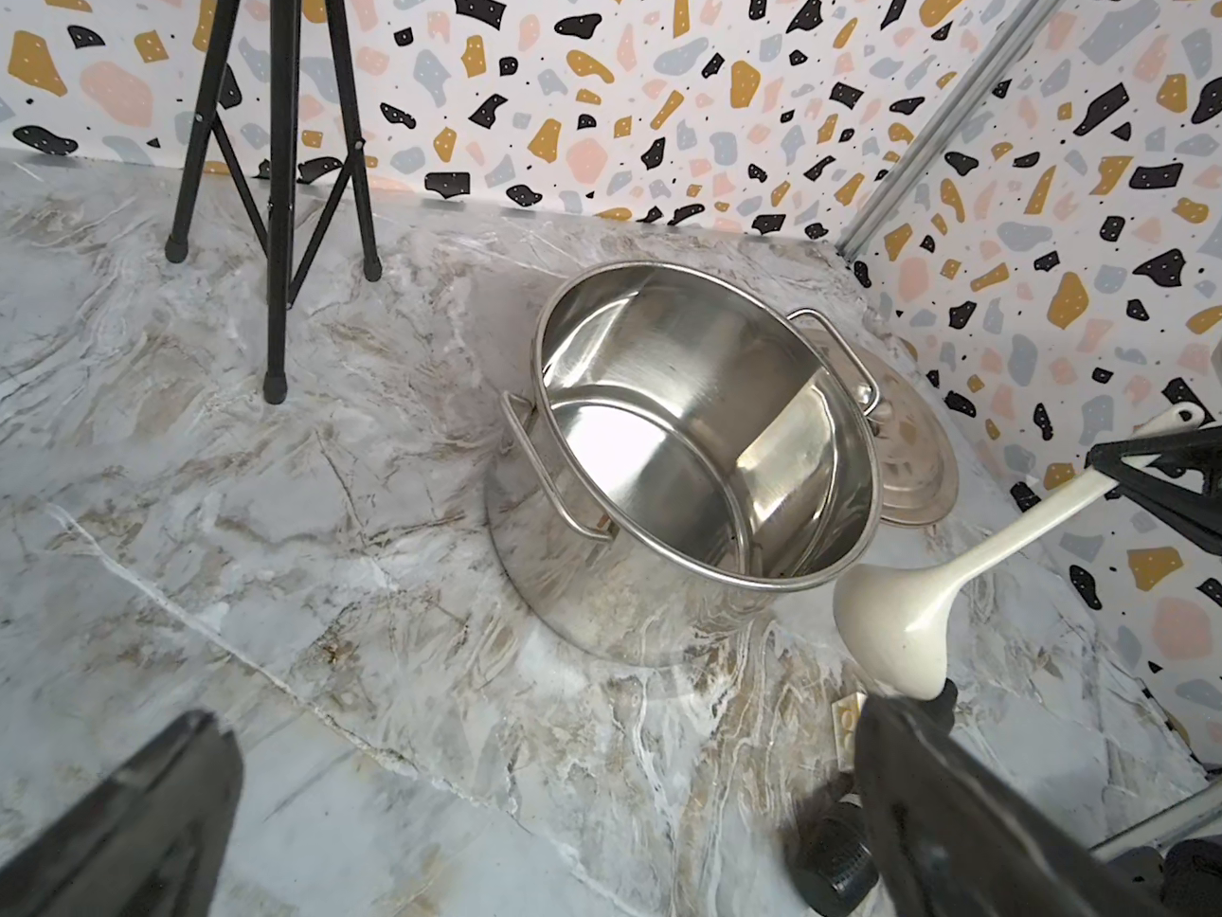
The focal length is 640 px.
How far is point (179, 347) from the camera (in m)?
0.524
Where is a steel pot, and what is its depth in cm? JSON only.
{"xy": [687, 469], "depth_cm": 62.0}
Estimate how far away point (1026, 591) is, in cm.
67.2
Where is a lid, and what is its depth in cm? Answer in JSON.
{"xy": [914, 454], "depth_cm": 74.0}
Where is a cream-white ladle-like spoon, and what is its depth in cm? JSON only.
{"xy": [889, 603], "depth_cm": 43.4}
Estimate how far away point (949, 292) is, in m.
0.897
